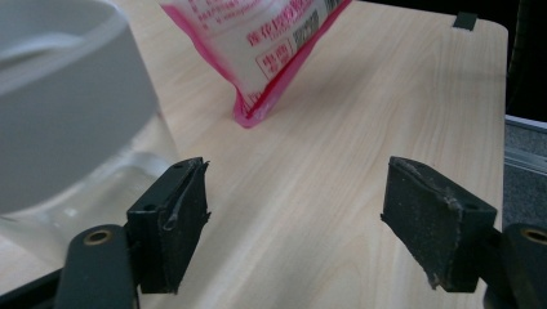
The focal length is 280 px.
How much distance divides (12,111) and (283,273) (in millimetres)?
119

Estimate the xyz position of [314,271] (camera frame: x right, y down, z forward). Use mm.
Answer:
(20, 57, 137)

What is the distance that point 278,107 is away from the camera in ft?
0.738

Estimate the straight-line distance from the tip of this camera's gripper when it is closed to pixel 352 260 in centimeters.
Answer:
6.1

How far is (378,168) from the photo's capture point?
18.1 cm

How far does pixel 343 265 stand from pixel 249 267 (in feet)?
0.153

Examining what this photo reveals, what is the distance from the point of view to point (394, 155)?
0.618ft

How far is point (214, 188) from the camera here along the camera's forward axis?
171 mm

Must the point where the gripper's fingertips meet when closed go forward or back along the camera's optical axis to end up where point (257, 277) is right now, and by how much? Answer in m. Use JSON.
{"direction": "forward", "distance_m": 0.022}

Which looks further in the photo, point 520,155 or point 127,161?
point 520,155

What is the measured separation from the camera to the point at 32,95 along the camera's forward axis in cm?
7.1

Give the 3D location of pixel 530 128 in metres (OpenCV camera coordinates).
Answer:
(1.123, -0.117, 1.214)

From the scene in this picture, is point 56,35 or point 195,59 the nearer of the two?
point 56,35

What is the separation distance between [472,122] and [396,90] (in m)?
0.062

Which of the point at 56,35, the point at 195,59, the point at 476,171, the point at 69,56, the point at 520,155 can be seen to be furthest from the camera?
the point at 520,155

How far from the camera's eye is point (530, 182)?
101.2 cm

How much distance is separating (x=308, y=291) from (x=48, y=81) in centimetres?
12.6

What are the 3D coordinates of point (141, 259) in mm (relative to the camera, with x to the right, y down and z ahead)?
(-32, 25, 67)

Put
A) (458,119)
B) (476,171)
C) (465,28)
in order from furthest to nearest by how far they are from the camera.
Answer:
(465,28) > (458,119) > (476,171)

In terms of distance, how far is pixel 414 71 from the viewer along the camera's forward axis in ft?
0.851

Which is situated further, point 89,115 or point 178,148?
point 178,148

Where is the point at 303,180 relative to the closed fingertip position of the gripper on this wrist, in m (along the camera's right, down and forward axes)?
(0.009, 0.009, 0.061)

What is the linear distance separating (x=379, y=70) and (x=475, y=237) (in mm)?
224

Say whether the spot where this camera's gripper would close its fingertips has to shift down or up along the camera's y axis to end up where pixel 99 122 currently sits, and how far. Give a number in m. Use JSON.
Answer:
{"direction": "up", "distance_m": 0.018}

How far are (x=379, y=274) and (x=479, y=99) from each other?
18.3 cm

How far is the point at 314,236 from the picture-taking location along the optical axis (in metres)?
0.149

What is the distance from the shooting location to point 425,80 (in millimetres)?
249
